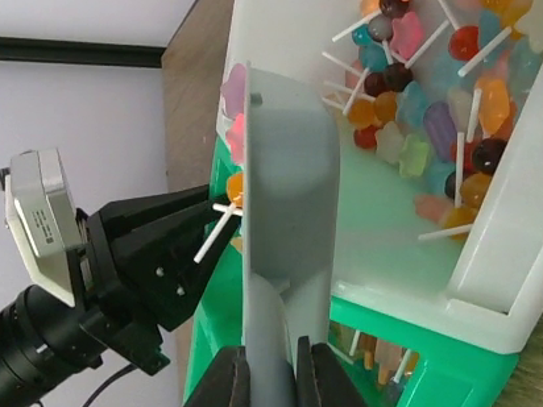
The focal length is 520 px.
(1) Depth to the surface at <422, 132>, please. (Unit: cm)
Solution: 22.9 centimetres
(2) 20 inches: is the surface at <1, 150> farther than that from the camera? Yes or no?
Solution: yes
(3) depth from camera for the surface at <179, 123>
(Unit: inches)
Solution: 28.2 inches
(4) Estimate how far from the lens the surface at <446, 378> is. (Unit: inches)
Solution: 7.3 inches
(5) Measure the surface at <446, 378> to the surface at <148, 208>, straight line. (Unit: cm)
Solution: 19.1 centimetres
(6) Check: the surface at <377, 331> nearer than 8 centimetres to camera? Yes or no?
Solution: no
